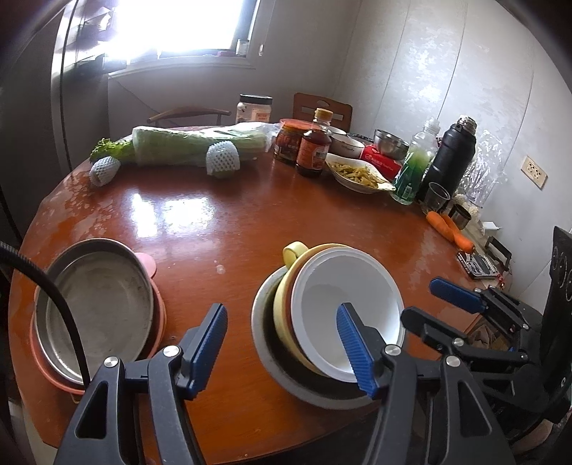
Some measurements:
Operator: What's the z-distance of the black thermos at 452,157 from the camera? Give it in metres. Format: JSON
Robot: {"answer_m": 0.40}
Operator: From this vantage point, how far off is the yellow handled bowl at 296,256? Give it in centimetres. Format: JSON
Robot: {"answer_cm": 18}
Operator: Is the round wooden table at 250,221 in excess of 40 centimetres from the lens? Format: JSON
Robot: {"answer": false}
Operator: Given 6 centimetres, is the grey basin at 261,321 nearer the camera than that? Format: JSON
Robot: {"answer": false}
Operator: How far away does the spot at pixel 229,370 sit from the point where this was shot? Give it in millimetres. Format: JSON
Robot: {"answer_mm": 167}
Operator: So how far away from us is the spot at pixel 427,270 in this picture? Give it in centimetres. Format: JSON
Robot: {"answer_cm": 32}
